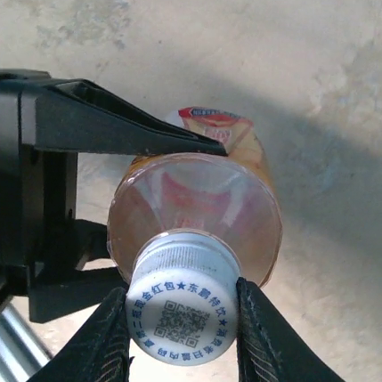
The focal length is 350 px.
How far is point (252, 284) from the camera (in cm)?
8.9
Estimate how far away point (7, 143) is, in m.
0.122
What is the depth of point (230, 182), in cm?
12.0
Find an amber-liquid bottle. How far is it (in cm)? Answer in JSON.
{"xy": [197, 203], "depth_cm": 11.8}
